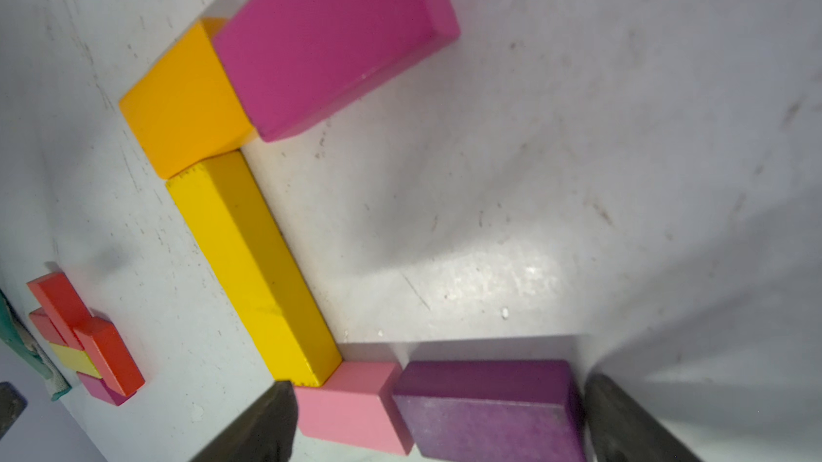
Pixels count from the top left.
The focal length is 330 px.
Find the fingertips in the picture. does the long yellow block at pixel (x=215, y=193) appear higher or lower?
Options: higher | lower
higher
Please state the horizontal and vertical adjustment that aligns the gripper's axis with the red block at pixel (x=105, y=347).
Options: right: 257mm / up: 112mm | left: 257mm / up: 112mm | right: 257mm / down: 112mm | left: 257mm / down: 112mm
left: 257mm / down: 112mm
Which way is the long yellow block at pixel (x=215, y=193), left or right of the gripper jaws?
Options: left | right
left
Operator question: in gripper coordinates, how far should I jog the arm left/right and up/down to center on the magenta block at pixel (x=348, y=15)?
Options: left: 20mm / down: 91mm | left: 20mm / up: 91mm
left: 20mm / up: 91mm
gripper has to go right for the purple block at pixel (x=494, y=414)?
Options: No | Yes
Yes
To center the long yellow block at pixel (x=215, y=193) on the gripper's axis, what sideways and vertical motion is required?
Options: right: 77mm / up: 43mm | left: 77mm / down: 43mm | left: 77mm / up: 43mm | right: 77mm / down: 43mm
left: 77mm / up: 43mm
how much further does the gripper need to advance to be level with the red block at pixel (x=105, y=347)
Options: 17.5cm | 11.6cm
11.6cm
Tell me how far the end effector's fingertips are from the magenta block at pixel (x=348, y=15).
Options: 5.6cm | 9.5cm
9.5cm
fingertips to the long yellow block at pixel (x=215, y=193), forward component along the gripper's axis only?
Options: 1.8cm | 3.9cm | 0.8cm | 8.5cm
3.9cm
